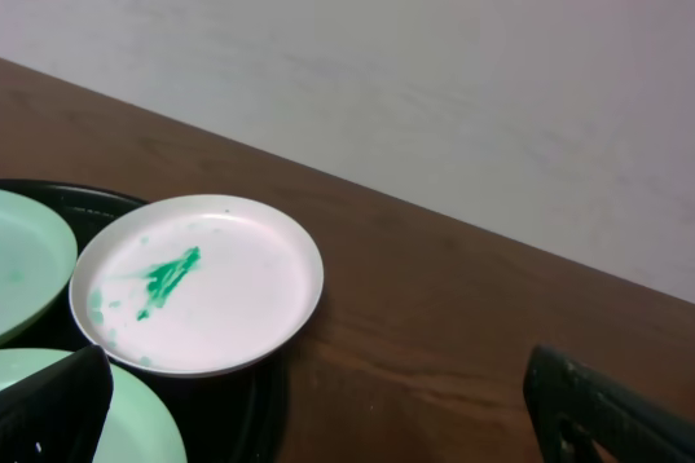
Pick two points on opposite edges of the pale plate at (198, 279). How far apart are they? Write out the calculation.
Actual size ≈ 18.1 cm
Edges: (70, 285), (321, 285)
Size in pixels = 321 − 70 = 251 px
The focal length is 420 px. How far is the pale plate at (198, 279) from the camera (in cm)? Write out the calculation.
Distance from the camera = focal length × actual size ÷ size in pixels = 420 × 18.1 ÷ 251 = 30.3 cm
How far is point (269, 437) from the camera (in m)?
0.251
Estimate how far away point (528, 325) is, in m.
0.439
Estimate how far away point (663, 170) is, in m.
0.520
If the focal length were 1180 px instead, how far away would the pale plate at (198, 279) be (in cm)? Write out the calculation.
Distance from the camera = focal length × actual size ÷ size in pixels = 1180 × 18.1 ÷ 251 = 85.1 cm
